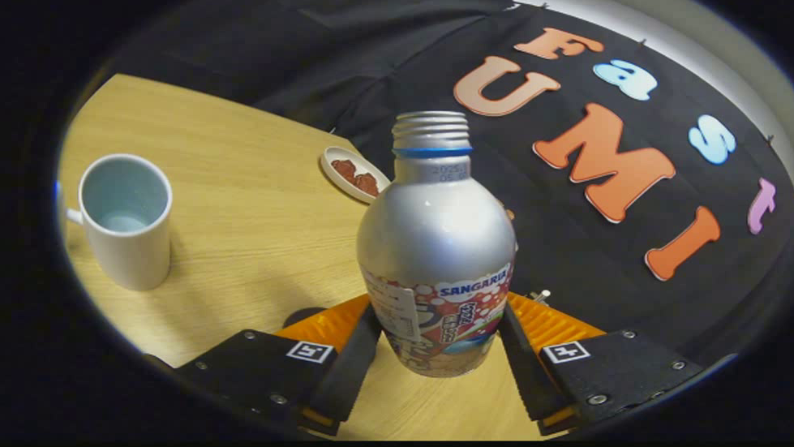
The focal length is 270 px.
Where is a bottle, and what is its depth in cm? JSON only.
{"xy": [435, 230], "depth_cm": 8.8}
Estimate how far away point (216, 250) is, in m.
0.205
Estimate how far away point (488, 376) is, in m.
0.353
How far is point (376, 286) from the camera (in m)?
0.097
